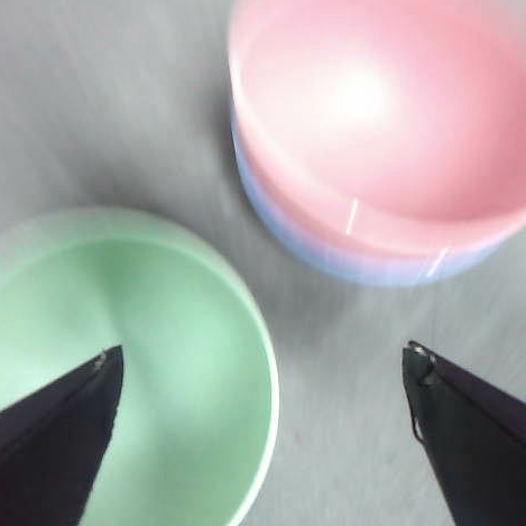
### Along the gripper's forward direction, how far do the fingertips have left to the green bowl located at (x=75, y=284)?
The green bowl located at (x=75, y=284) is 10.7 cm ahead.

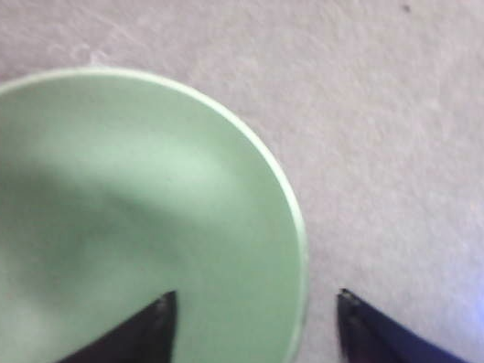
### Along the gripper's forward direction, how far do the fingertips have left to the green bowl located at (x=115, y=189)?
The green bowl located at (x=115, y=189) is 9.2 cm ahead.

